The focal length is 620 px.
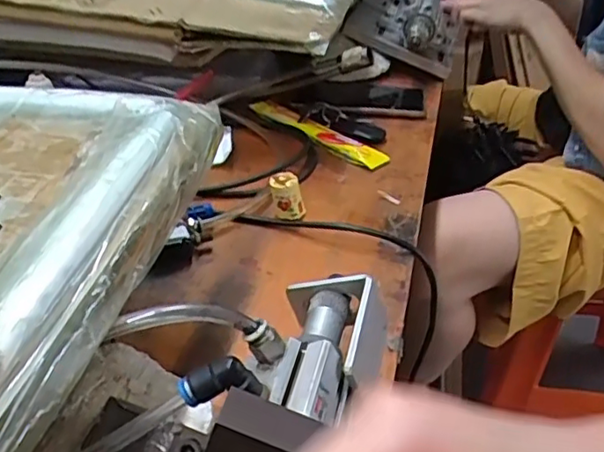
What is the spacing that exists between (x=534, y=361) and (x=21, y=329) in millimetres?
1013

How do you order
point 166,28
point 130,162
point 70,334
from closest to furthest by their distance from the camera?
point 70,334 < point 130,162 < point 166,28

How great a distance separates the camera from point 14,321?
237 mm

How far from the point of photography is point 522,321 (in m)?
0.80

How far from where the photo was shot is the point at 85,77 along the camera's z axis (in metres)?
0.75

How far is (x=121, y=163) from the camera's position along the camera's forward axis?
33.4cm

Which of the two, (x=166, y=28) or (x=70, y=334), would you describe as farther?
(x=166, y=28)

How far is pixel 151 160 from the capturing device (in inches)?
13.78

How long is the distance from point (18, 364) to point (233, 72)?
1.946 ft

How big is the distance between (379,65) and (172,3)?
0.33 meters

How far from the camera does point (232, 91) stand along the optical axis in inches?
30.10

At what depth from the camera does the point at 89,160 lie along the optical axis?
1.169ft

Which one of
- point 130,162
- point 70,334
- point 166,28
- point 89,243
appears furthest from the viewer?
point 166,28

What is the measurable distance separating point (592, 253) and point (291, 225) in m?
0.44

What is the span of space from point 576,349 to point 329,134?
106.8 cm

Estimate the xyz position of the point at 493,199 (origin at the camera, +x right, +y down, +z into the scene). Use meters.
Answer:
(0.241, -0.034, 0.777)

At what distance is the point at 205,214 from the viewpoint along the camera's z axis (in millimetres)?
549

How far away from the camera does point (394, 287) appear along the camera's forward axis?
487 mm

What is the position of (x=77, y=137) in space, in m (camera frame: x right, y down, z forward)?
(-0.142, -0.056, 0.390)

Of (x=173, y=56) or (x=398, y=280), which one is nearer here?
(x=398, y=280)

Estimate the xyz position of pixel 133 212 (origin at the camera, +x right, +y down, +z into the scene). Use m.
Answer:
(-0.086, -0.007, 0.314)

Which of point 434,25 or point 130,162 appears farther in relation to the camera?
point 434,25

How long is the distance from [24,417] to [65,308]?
4.8 centimetres
